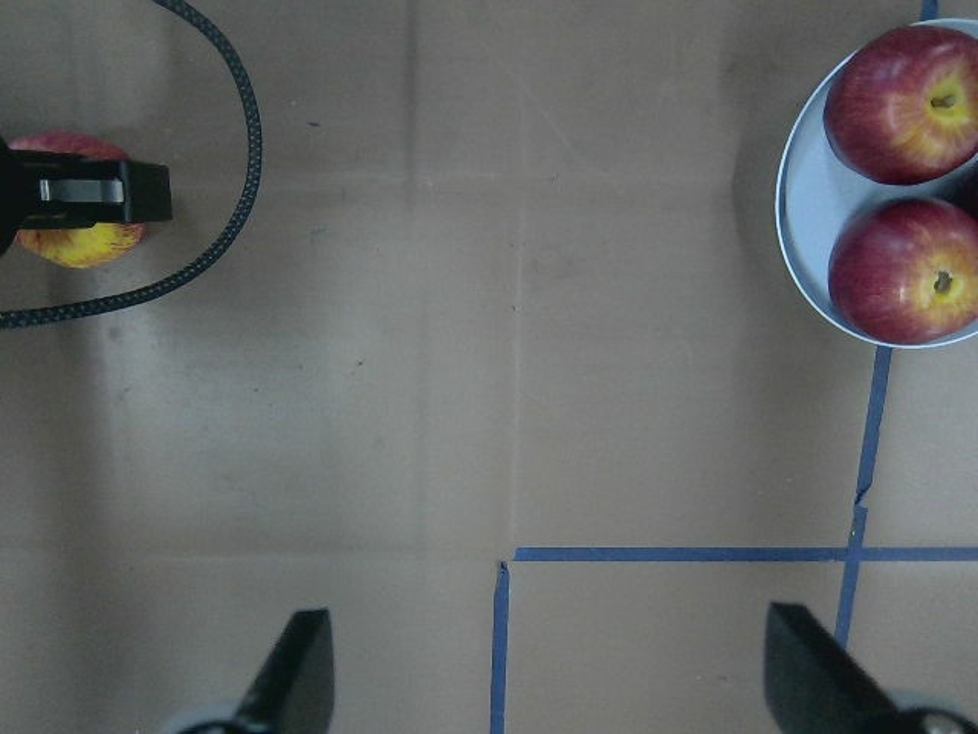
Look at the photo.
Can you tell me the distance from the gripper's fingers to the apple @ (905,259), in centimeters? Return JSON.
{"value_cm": 31.1}
